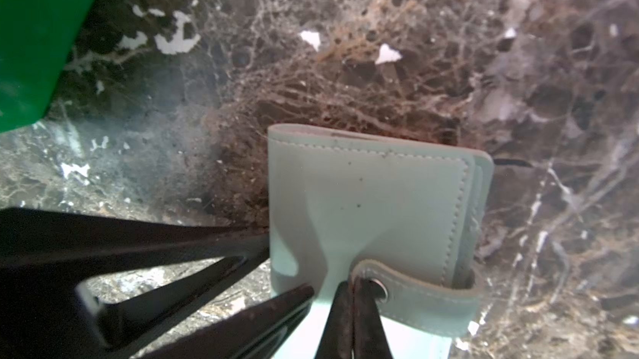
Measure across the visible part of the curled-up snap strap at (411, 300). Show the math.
Physical size ≈ 1.7 cm
Edges: (406, 324), (417, 279)
Size in the image = √((417 − 406)² + (324 − 279)²) = 46 px
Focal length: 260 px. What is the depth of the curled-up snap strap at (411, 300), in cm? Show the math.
Depth = focal length × physical size ÷ size in the image = 260 × 1.7 ÷ 46 = 9.6 cm
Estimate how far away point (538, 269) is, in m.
0.10
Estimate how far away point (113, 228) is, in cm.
7.7
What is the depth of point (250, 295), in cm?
13.2
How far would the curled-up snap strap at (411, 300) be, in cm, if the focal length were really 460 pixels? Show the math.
Depth = focal length × physical size ÷ size in the image = 460 × 1.7 ÷ 46 = 17.0 cm
